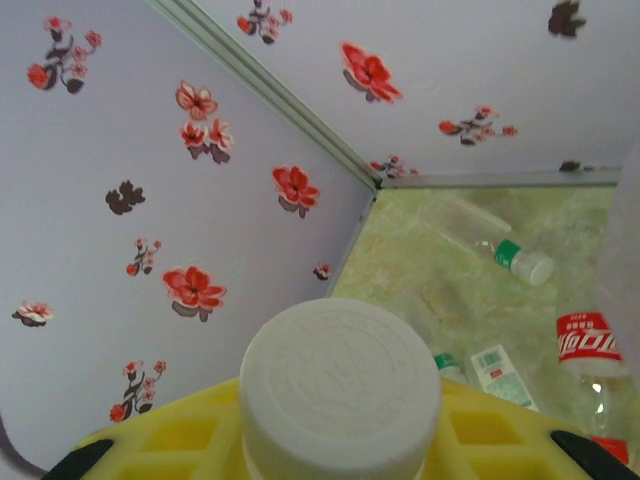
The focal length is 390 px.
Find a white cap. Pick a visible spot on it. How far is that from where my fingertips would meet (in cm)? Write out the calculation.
Where the fingertips would meet: at (330, 393), depth ≈ 9.3 cm
White cap: at (341, 394), depth ≈ 6.3 cm
Ahead = object depth − fingertip depth = 6.3 − 9.3 = -3.0 cm
Right of the fingertips ≈ 0.1 cm
Down from the fingertips ≈ -1.2 cm
Straight-line distance = √(ahead² + right² + down²) = √((-3.0)² + 0.1² + (-1.2)²) = 3.2 cm
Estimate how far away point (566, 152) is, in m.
0.52
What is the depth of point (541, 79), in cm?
44.1
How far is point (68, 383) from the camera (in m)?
0.59
